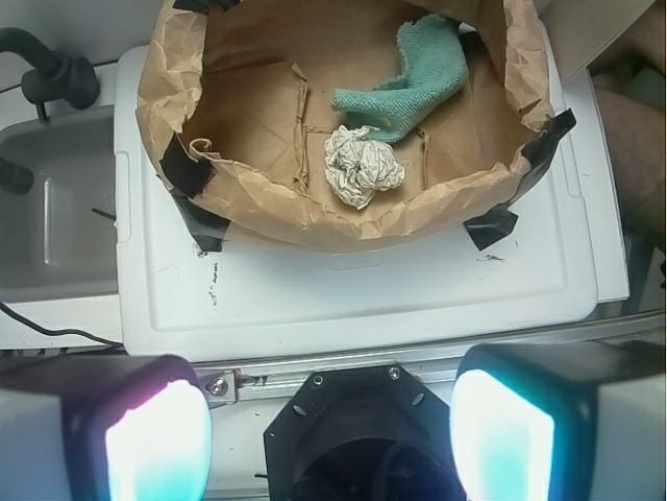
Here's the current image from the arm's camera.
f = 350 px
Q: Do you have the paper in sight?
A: Yep
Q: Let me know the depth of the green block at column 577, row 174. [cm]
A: There isn't a green block in this view.
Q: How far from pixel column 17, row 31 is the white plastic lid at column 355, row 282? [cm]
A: About 35.6 cm
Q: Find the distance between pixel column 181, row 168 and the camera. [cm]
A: About 17.5 cm
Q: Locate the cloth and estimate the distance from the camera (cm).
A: column 417, row 73, 28.0 cm
